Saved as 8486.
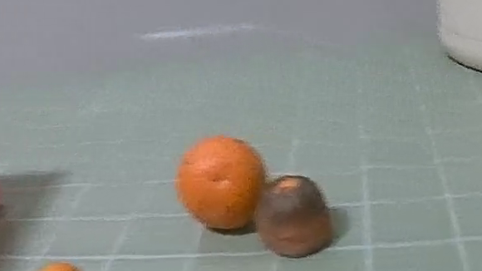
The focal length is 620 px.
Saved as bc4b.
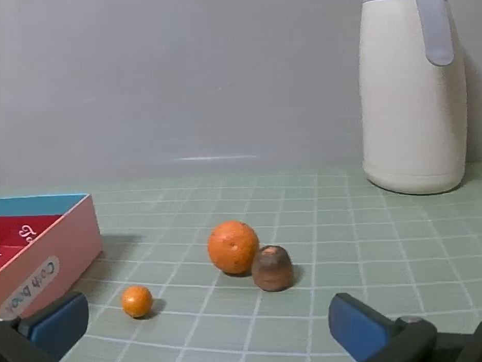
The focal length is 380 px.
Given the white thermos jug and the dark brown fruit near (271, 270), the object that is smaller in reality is the dark brown fruit.
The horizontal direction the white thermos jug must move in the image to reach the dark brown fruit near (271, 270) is left.
